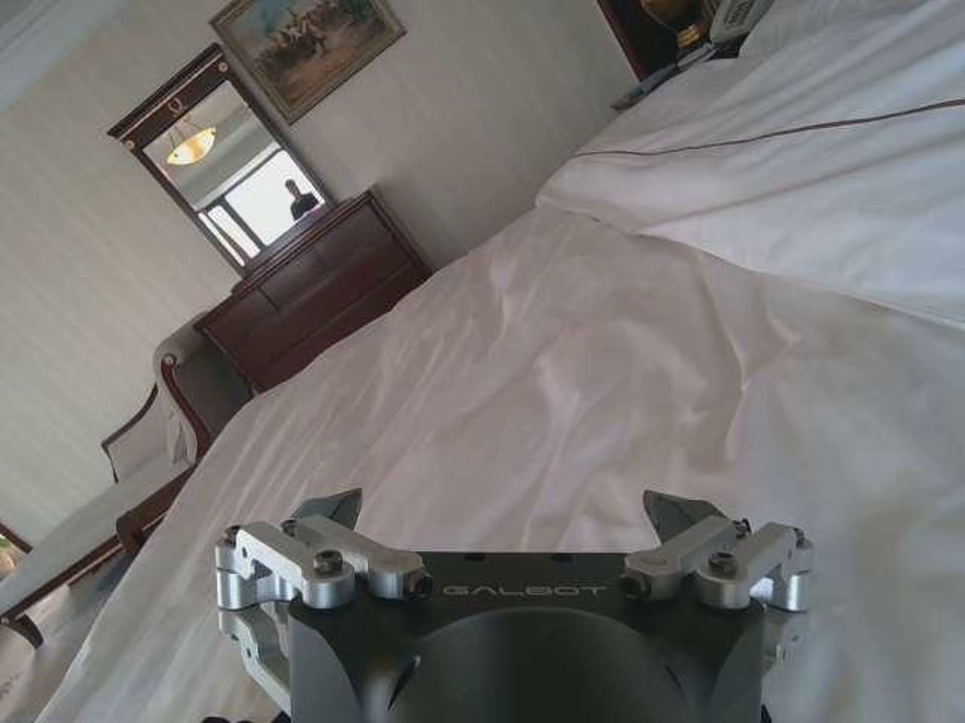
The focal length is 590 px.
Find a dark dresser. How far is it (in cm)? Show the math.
Position in the image: (353, 264)
Opposite edges: (230, 357), (400, 230)
Size in pixels = √((400 - 230)² + (357 - 230)²) = 212 px
Real size ≈ 112.7 cm
Depth = focal length × real size / size in pixels = 590 × 112.7 / 212 = 313.6 cm
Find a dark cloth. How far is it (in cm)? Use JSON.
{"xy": [306, 202], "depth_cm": 333.3}
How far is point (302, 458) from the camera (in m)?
0.998
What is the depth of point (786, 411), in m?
0.412
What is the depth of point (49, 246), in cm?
327.6
